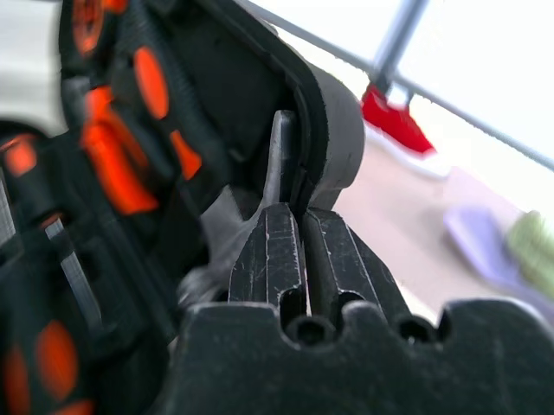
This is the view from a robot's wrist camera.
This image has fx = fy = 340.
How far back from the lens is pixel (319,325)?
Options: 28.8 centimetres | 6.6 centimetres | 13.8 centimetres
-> 6.6 centimetres
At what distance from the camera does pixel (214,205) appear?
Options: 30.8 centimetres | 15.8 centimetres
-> 15.8 centimetres
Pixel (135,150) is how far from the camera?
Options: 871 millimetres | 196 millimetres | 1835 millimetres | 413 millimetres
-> 196 millimetres
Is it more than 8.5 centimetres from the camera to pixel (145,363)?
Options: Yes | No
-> Yes
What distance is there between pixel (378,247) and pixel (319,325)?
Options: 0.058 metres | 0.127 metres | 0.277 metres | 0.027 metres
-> 0.277 metres
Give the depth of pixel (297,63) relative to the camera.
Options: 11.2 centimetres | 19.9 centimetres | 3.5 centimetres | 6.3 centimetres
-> 11.2 centimetres
